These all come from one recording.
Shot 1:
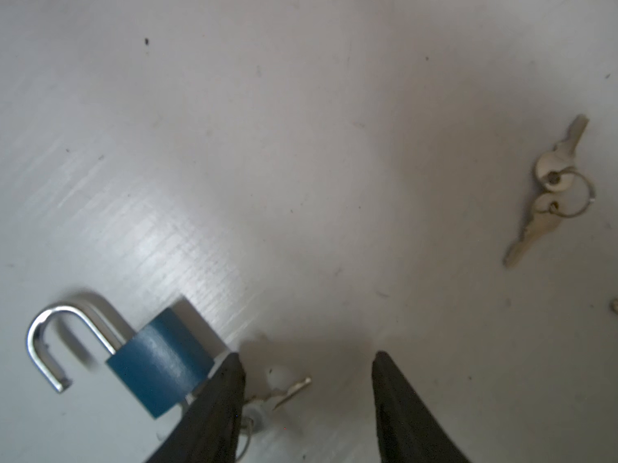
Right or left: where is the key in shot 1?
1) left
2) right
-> 2
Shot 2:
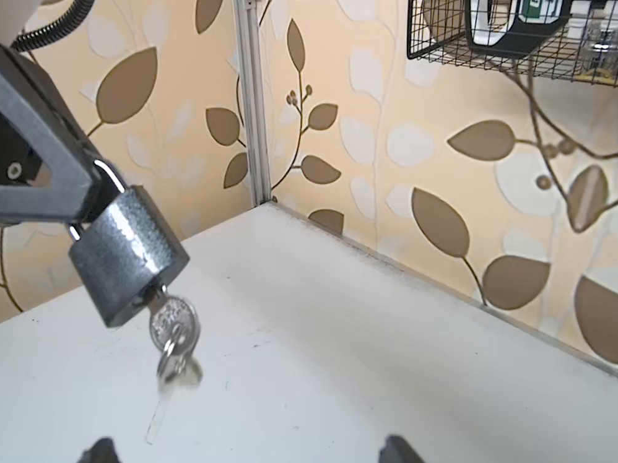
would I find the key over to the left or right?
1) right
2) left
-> 2
